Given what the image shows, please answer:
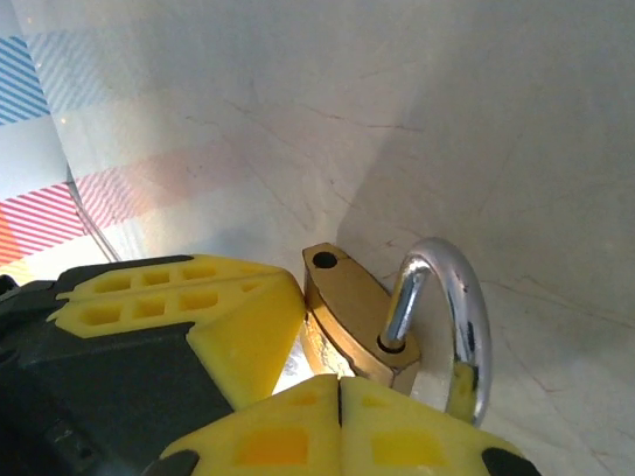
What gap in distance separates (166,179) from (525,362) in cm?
20.7

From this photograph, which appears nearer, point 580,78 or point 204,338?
point 580,78

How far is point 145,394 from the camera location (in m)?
0.109

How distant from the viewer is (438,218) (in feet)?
0.341

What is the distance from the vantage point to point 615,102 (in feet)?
0.217

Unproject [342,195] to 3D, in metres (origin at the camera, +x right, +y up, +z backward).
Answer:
(0.007, 0.012, -0.129)

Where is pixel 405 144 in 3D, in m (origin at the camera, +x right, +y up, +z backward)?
(0.020, 0.021, -0.103)

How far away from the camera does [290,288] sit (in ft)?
0.443

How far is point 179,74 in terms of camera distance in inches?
7.29

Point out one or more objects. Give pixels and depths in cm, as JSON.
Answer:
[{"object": "shackle", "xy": [459, 295], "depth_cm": 9.0}, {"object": "padlock", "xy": [356, 309], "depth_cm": 12.3}]

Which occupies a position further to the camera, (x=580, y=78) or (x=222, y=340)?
(x=222, y=340)

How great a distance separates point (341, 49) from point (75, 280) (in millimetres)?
101

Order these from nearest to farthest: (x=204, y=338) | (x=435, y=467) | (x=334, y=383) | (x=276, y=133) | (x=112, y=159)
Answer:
(x=435, y=467) < (x=334, y=383) < (x=204, y=338) < (x=276, y=133) < (x=112, y=159)

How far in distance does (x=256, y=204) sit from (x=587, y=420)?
0.409ft

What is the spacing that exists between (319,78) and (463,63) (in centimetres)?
4.5

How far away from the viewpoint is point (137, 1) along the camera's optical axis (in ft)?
0.624

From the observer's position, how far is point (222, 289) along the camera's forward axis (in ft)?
0.420

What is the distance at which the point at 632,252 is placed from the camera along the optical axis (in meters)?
0.073
